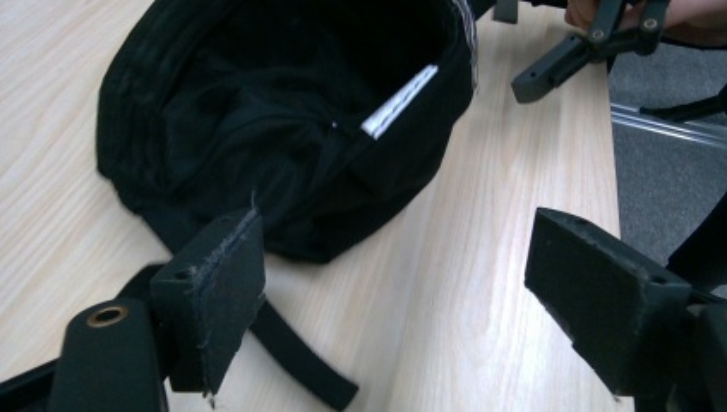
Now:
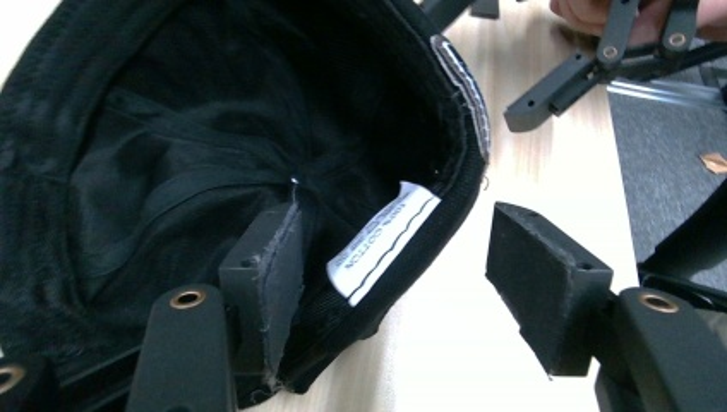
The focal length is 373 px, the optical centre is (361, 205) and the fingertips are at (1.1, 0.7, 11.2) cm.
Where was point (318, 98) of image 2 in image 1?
[358, 64]
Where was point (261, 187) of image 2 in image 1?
[309, 121]
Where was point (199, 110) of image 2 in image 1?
[263, 73]
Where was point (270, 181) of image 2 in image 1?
[316, 118]
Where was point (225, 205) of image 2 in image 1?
[279, 129]
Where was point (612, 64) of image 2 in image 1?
[600, 44]
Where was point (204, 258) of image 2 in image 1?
[257, 171]
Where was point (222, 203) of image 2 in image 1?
[277, 127]
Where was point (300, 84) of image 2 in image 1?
[345, 53]
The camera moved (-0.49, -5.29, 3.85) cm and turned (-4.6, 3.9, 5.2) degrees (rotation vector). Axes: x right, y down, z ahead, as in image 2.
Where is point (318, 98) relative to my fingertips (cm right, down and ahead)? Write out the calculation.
In image 1: (358, 64)
Lens distortion: small
Corrected for the turn = (358, 64) rotated by (4.6, -3.9, -5.2) degrees = (317, 30)
Parallax in y = 30 − 98 = -68 px
Pixels from centre = 30 − 205 = -175 px
Depth = (focal length × move down − pixels from centre × move ahead) ÷ parallax = (373 × (-5.29) − (-175) × 3.85) ÷ (-68) = (-1973.17 − (-673.75)) ÷ (-68) = -1299.42 ÷ (-68) = 19.1 cm
Right of the camera = (x − centre x) × depth ÷ focal length = (318 − 361) × 19.1 ÷ 373 = -2.2 cm
Down from the camera = (y − centre y) × depth ÷ focal length = (98 − 205) × 19.1 ÷ 373 = -5.5 cm
Offset = (right, down, depth) − fingertips = (-2.2, -5.5, 19.1) − (1.1, 0.7, 11.2) = (-3.3, -6.2, 7.9) cm
Would closing now pinch that exact spot? no
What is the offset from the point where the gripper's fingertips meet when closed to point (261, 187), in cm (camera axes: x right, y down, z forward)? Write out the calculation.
In image 1: (309, 121)
Lens distortion: small
Corrected for the turn = (309, 121) rotated by (4.6, -3.9, -5.2) degrees = (272, 94)
Parallax in y = 94 − 187 = -93 px
Pixels from centre = 94 − 205 = -111 px
Depth = (focal length × move down − pixels from centre × move ahead) ÷ parallax = (373 × (-5.29) − (-111) × 3.85) ÷ (-93) = (-1973.17 − (-427.35)) ÷ (-93) = -1545.82 ÷ (-93) = 16.6 cm
Right of the camera = (x − centre x) × depth ÷ focal length = (261 − 361) × 16.6 ÷ 373 = -4.5 cm
Down from the camera = (y − centre y) × depth ÷ focal length = (187 − 205) × 16.6 ÷ 373 = -0.8 cm
Offset = (right, down, depth) − fingertips = (-4.5, -0.8, 16.6) − (1.1, 0.7, 11.2) = (-5.6, -1.5, 5.4) cm
Would closing now pinch that exact spot? no
